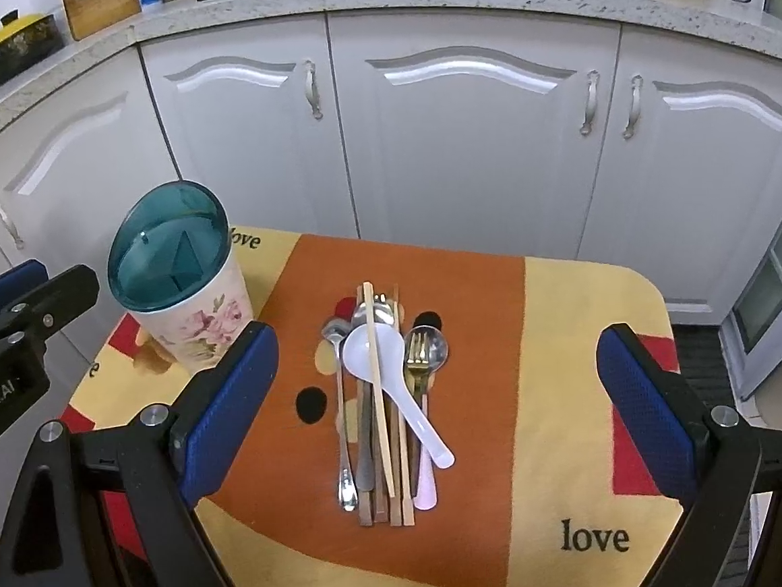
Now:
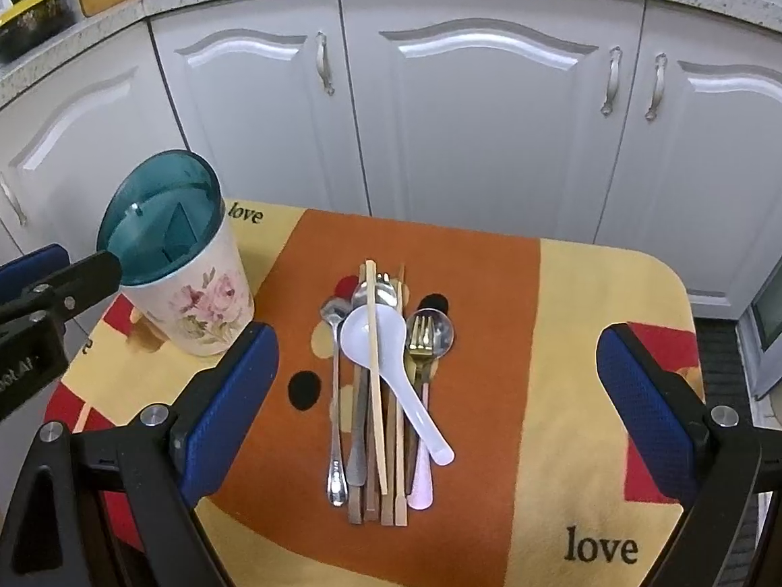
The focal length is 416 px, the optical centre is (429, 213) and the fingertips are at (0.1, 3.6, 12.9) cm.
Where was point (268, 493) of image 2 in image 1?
[281, 501]
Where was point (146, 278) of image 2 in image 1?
[159, 305]
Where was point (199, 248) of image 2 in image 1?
[210, 276]
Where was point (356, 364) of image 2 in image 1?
[359, 379]
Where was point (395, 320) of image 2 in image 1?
[393, 337]
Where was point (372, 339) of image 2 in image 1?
[373, 356]
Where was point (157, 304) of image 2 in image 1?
[169, 329]
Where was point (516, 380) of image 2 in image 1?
[506, 389]
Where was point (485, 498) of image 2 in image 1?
[482, 497]
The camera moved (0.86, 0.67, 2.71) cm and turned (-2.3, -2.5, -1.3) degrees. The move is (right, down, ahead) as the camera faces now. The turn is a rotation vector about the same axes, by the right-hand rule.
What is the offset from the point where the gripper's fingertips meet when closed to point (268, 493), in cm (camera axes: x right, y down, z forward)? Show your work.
In image 1: (281, 501)
Lens distortion: large, but it has little effect on this depth
Corrected for the turn = (281, 501) rotated by (2.3, 2.5, 1.3) degrees = (299, 470)
Disparity in x = 299 - 268 = 31 px
Pixels from centre = 299 - 429 = -130 px
Depth = (focal length × move right - pixels from centre × move ahead) / disparity = (416 × 0.86 - (-130) × 2.71) / 31 = (357.76 - (-352.3)) / 31 = 710.06 / 31 = 22.9 cm
Right of the camera ≈ -11.4 cm
Down from the camera ≈ 19.7 cm
Offset = (right, down, depth) - fingertips = (-11.4, 19.7, 22.9) - (0.1, 3.6, 12.9) = (-11.5, 16.1, 10.0) cm
Between the fingers? no
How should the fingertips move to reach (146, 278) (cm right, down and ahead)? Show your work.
In image 1: (159, 305)
Lens distortion: too large to triangulate
Estimated depth ≈ 23.6 cm
Right of the camera ≈ -19.5 cm
Down from the camera ≈ 4.4 cm
Offset = (right, down, depth) - fingertips = (-19.5, 4.4, 23.6) - (0.1, 3.6, 12.9) = (-19.6, 0.8, 10.7) cm
Between the fingers? no
